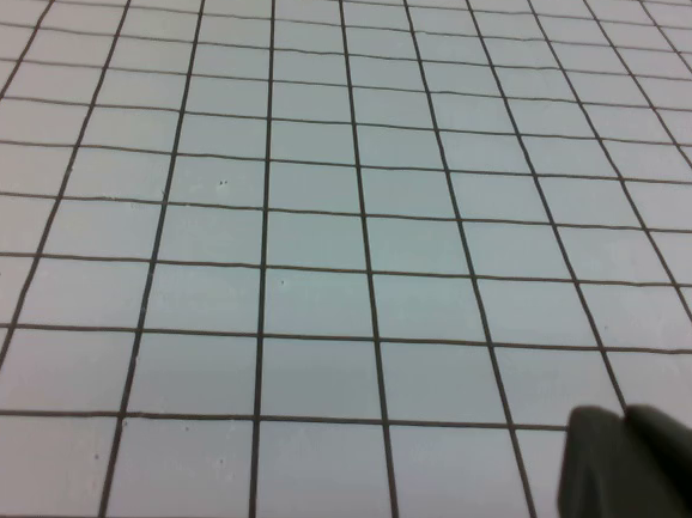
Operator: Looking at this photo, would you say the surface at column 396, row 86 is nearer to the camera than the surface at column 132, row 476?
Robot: No.
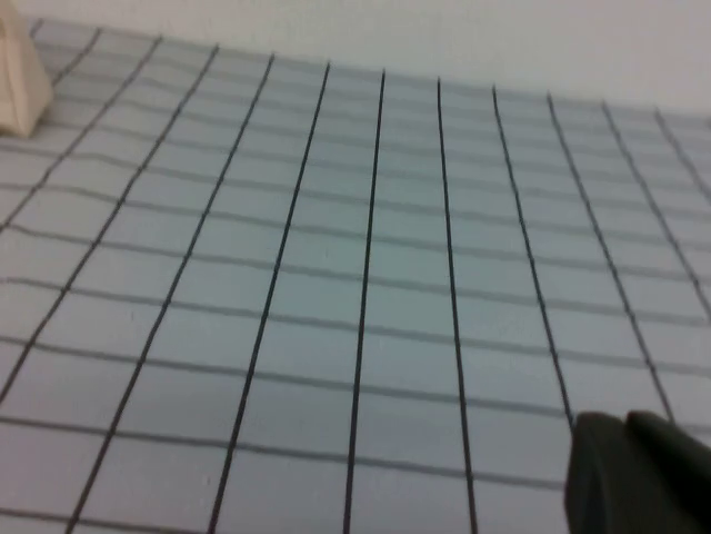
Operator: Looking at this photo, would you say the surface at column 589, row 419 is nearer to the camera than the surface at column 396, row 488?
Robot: Yes.
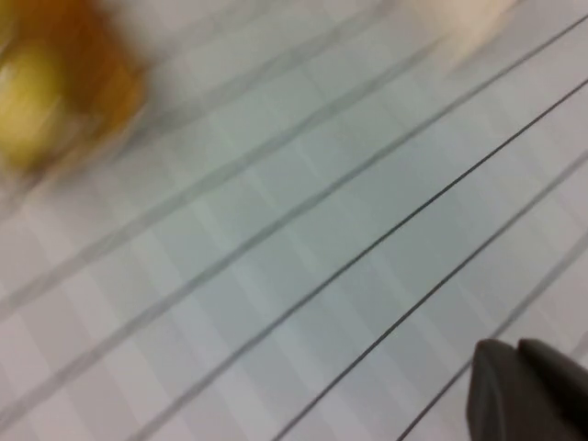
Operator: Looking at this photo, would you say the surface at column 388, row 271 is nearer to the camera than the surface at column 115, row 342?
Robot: No.
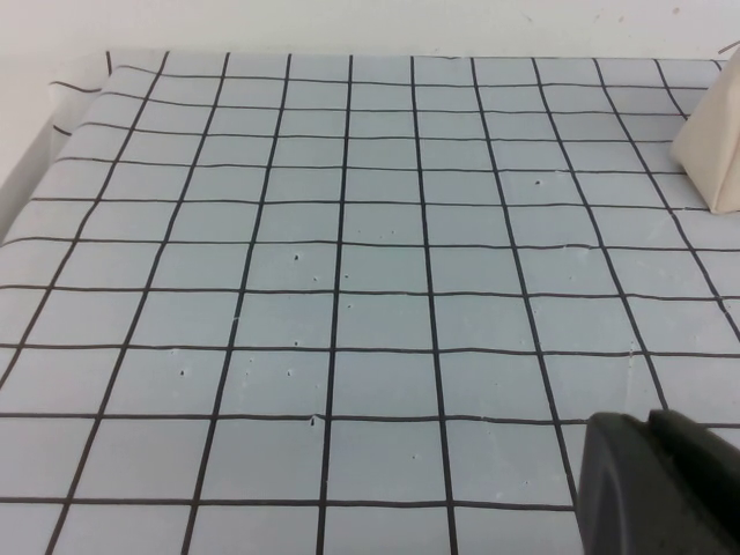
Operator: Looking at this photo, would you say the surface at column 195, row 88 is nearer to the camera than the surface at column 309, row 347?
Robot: No.
